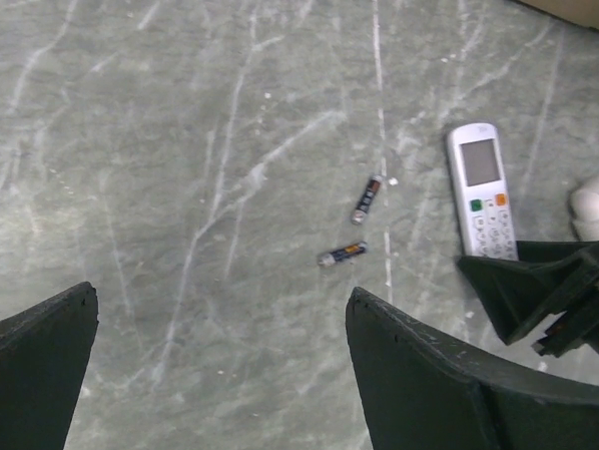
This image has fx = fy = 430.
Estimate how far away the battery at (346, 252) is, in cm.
34.7
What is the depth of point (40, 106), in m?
0.279
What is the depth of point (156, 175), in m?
0.302
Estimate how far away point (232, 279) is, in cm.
32.0
